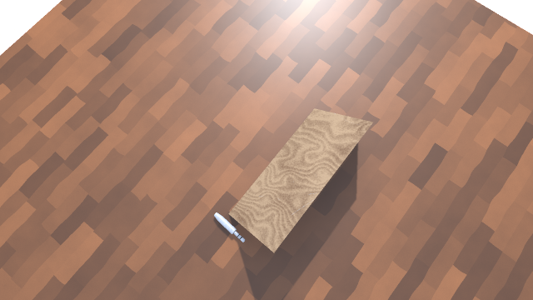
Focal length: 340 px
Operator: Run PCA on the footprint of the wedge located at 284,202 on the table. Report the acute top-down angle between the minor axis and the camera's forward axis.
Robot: 51 deg
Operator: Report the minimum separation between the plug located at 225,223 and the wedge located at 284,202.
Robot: 0.6 cm
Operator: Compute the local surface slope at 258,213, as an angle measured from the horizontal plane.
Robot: 44 deg
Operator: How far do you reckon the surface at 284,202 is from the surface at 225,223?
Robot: 6.9 cm
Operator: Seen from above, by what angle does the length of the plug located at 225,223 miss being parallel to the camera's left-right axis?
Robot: 42 deg
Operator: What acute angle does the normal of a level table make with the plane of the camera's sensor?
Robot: 75 deg
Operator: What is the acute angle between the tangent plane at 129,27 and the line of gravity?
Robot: 90 deg
